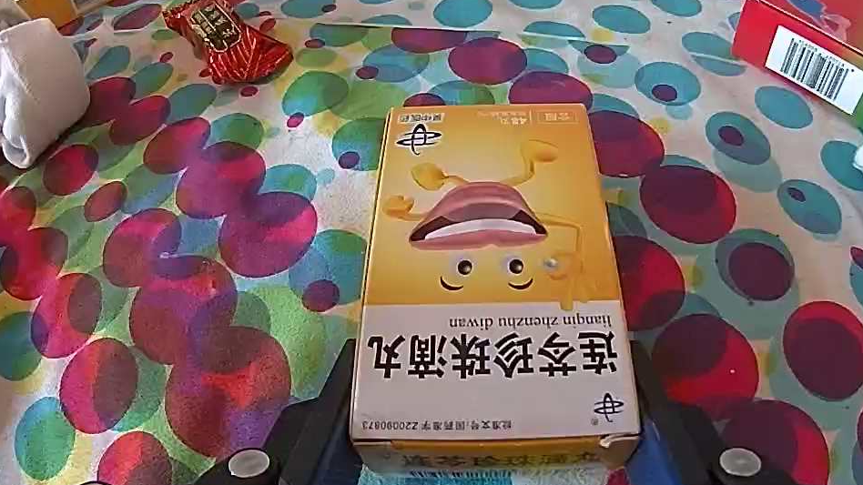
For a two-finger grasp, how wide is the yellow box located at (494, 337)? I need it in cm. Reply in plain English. The width across the yellow box located at (494, 337) works out to 5.0 cm.
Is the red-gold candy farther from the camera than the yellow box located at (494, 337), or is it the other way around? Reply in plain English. When the red-gold candy and the yellow box located at (494, 337) are compared by camera distance, the farther is the red-gold candy.
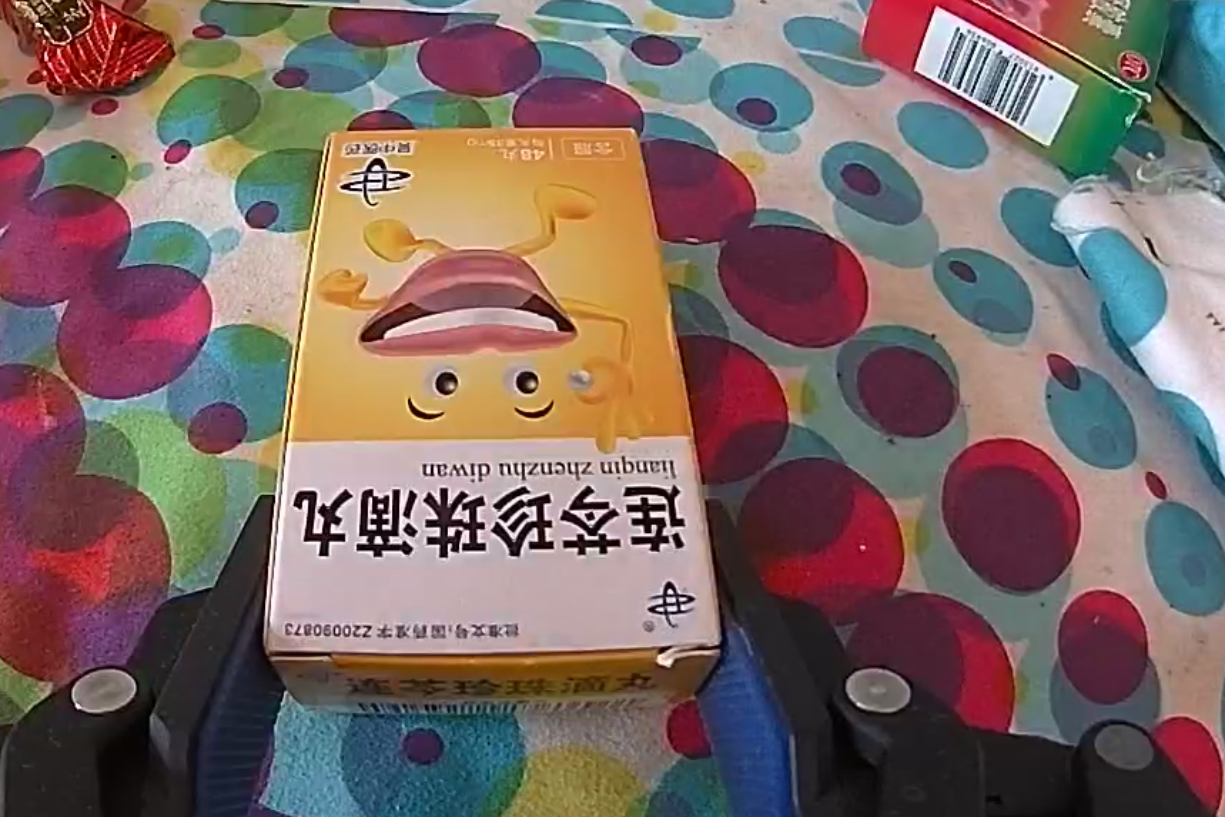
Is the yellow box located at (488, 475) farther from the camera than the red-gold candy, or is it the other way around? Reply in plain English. When the yellow box located at (488, 475) and the red-gold candy are compared by camera distance, the farther is the red-gold candy.
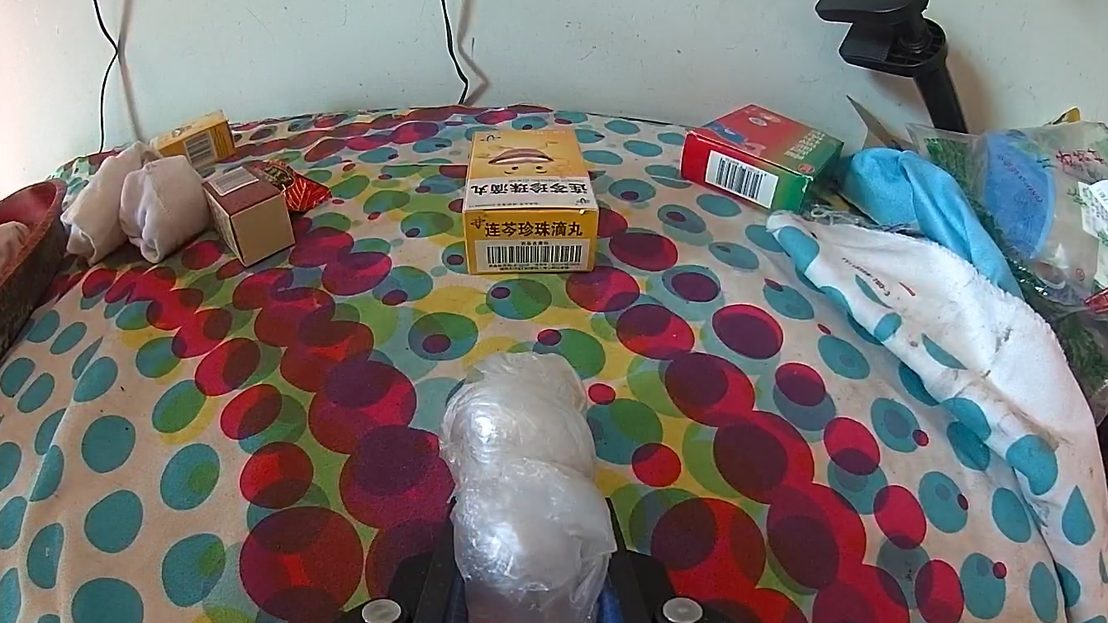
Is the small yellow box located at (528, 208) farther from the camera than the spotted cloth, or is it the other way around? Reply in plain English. When the small yellow box located at (528, 208) and the spotted cloth are compared by camera distance, the farther is the small yellow box.
